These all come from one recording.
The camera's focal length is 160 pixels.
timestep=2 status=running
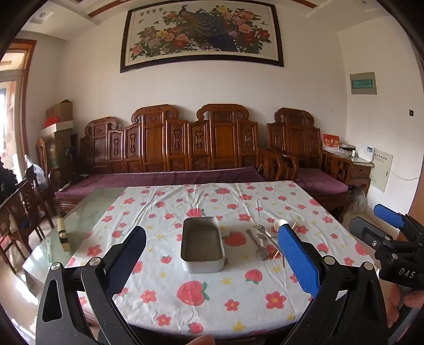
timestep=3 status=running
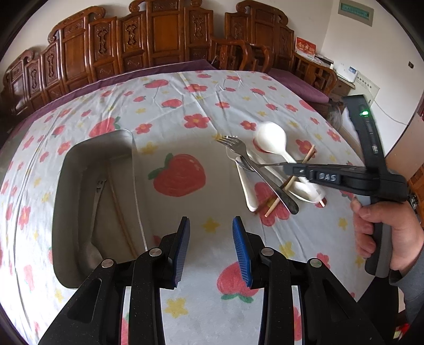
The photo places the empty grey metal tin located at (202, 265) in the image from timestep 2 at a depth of 0.4 m.
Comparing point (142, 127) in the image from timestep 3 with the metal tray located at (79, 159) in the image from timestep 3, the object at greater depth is point (142, 127) in the image from timestep 3.
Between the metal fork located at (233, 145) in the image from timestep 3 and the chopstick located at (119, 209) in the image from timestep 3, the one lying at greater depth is the metal fork.
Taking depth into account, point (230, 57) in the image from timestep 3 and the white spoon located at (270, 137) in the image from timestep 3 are 0.8 m apart.
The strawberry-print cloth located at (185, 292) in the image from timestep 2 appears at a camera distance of 0.3 m.
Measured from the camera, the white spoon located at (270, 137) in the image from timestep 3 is 0.3 m away.
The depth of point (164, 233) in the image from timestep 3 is 0.2 m.
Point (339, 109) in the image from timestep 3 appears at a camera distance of 1.2 m.
